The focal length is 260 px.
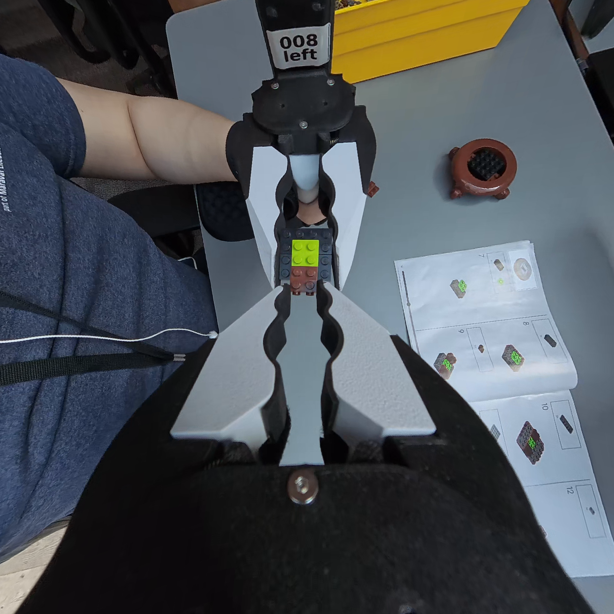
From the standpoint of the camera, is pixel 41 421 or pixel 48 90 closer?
pixel 41 421

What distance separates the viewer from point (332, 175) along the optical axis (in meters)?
0.170

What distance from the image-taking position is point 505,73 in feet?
1.225

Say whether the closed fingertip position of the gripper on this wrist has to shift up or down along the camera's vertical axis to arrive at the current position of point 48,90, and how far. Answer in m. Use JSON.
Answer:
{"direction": "up", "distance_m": 0.203}

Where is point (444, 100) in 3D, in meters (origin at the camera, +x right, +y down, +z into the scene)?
(0.200, -0.300, 0.375)

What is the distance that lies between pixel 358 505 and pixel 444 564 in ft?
0.048

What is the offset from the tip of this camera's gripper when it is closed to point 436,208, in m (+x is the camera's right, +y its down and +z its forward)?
(0.180, -0.123, 0.202)

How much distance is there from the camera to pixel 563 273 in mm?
331

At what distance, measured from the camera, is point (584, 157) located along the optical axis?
0.349 m

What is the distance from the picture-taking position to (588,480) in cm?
29.8

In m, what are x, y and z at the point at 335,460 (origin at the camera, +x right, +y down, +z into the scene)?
(0.035, 0.189, 0.317)

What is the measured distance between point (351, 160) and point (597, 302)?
1.242ft

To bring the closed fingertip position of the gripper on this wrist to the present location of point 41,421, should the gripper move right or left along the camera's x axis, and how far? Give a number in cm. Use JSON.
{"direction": "left", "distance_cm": 20.1}

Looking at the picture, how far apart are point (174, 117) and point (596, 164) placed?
1.814ft

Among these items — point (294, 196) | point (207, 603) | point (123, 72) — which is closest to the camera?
point (207, 603)

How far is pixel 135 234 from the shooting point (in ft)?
1.034

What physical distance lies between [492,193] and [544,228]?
3.45 inches

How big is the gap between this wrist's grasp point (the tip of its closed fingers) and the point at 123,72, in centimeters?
188.3

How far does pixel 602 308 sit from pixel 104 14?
52.12 inches

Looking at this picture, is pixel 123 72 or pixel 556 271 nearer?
pixel 556 271

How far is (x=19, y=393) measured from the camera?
188mm

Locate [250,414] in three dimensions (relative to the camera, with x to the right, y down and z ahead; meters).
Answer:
(-0.015, 0.028, 0.068)

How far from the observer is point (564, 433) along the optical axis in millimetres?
306

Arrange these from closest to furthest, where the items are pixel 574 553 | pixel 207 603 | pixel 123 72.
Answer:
pixel 207 603 < pixel 574 553 < pixel 123 72

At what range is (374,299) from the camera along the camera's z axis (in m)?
0.346

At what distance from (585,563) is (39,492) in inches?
21.24

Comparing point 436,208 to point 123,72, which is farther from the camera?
point 123,72
